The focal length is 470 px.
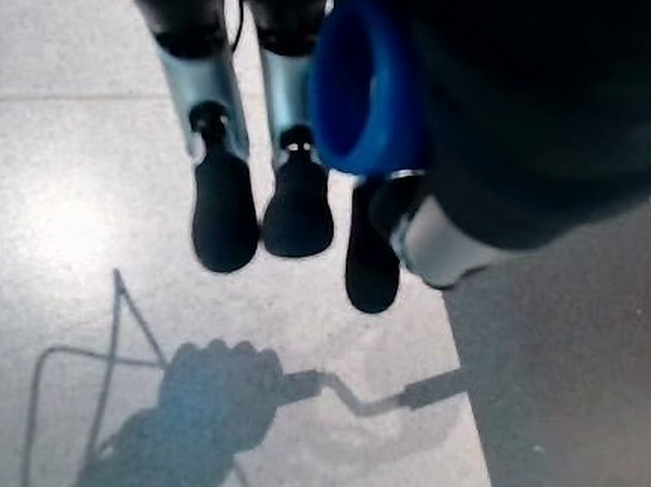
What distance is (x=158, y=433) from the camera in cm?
32.7

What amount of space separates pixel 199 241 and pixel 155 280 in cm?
26.7

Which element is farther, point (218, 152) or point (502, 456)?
point (502, 456)

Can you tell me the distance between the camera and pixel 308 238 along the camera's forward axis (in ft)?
0.39

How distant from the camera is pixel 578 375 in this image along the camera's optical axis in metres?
0.47

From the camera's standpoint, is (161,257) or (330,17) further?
(161,257)

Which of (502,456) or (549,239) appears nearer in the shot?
(549,239)

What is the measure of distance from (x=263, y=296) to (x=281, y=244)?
0.893 ft

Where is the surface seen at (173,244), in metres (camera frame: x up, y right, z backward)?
(-0.001, -0.115, -0.372)

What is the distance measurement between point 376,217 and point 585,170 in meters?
0.06

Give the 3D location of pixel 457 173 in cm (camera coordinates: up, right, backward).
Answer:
(1.3, 2.4, -8.6)

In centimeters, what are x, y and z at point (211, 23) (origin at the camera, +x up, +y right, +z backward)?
(4.5, -2.4, -10.8)

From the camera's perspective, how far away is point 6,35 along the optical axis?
375mm

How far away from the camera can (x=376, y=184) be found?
0.12m

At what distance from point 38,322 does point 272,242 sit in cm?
27.6

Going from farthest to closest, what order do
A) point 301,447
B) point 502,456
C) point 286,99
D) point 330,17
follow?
point 502,456 → point 301,447 → point 286,99 → point 330,17

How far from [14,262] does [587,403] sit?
0.53m

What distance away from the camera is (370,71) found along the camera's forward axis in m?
0.10

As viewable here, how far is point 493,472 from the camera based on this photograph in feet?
1.34

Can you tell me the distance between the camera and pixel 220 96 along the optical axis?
11.6 centimetres

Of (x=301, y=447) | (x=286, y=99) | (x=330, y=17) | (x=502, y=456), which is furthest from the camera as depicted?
(x=502, y=456)

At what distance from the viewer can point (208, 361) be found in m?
0.35

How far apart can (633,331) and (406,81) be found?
567 mm
